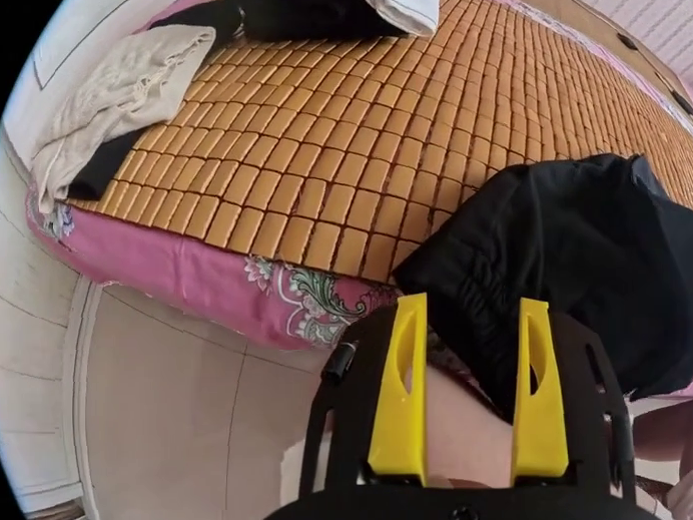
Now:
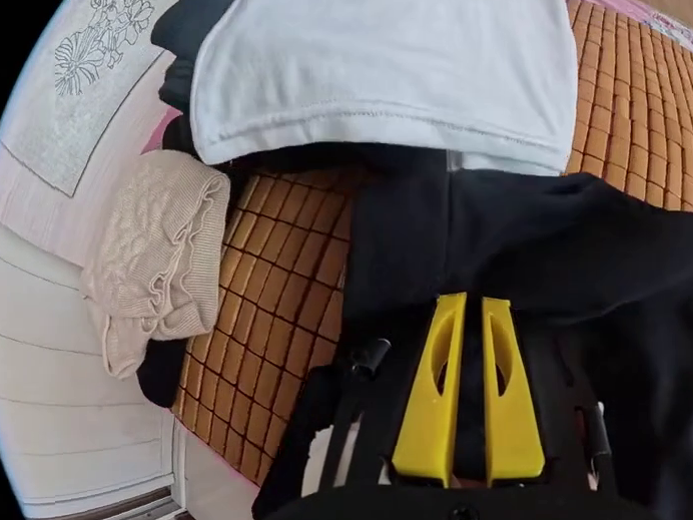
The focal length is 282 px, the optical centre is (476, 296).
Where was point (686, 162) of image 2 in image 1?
[517, 62]
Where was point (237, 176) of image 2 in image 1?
[217, 40]
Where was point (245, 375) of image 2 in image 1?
[189, 143]
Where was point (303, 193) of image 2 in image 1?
[261, 53]
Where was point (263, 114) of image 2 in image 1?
out of view
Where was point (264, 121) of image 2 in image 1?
out of view
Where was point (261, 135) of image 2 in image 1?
out of view
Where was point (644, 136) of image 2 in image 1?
[486, 47]
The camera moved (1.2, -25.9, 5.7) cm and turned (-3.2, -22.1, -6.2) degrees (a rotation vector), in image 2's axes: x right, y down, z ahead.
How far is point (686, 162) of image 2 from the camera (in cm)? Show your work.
In image 1: (517, 62)
Lens distortion: too large to triangulate
Depth by eye ~ 24.9 cm
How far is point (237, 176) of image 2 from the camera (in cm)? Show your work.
In image 1: (217, 40)
Lens distortion: too large to triangulate
Depth by eye ~ 19.7 cm
